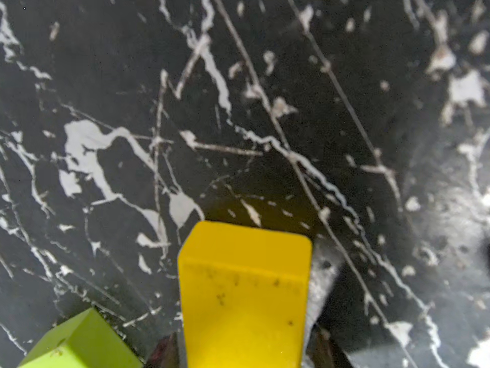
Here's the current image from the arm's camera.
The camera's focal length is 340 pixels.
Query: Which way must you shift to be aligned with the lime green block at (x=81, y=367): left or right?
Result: left
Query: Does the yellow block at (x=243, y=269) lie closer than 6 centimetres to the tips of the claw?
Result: yes
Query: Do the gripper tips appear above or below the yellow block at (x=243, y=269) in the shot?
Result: below
